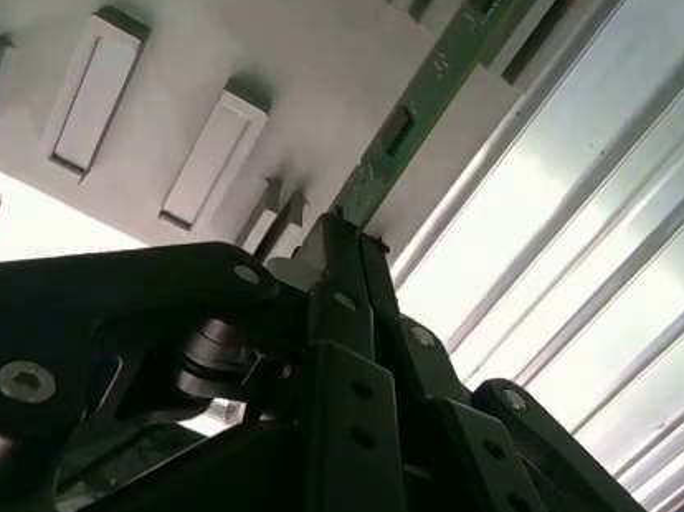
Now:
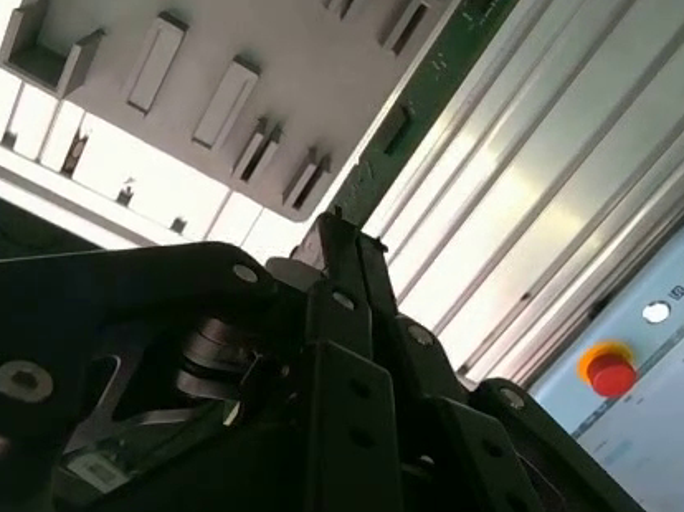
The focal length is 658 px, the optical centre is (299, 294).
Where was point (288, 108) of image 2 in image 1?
[312, 160]
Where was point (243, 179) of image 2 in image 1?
hidden
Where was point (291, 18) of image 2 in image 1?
[325, 18]
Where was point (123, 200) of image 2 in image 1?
hidden
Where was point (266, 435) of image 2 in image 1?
on the gripper
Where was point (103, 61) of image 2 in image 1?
[10, 90]
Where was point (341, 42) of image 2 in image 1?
[407, 57]
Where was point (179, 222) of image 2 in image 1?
hidden
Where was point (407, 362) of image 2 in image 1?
on the gripper
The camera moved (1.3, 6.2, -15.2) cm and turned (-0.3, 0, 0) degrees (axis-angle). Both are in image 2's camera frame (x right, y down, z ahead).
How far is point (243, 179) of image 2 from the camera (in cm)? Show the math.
Same point in image 1: hidden, so can't triangulate
Depth ≈ 39.4 cm
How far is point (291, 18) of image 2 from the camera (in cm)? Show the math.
Same point in image 1: (325, 18)
Lens distortion: small
Without the rotation = (325, 18) rotated by (0.3, 0, 0) degrees = (325, 14)
Disparity in x = 325 - 291 = 34 px
Pixels from centre = 325 - 299 = 26 px
Depth = (focal length × move right - pixels from centre × move ahead) / disparity = (658 × 1.3 - 26 × (-15.2)) / 34 = (855.4 - (-395.2)) / 34 = 1250.6 / 34 = 36.8 cm
